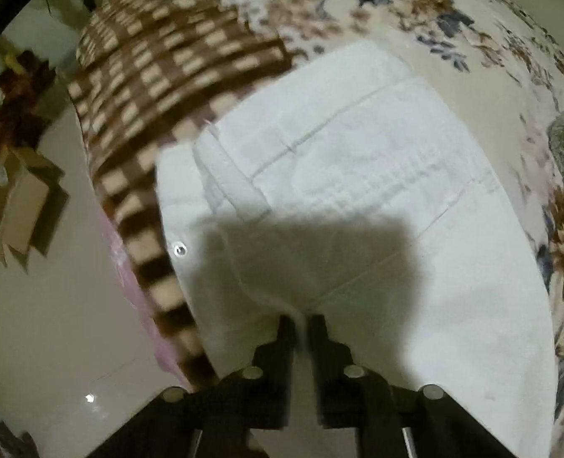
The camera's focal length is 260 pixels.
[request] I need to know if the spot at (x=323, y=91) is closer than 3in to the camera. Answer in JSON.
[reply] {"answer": false}
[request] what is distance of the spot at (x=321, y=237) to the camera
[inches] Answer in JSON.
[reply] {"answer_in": 5.1}
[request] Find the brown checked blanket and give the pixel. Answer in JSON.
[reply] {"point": [180, 79]}
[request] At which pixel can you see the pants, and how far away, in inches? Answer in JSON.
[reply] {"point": [360, 204], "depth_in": 5.2}
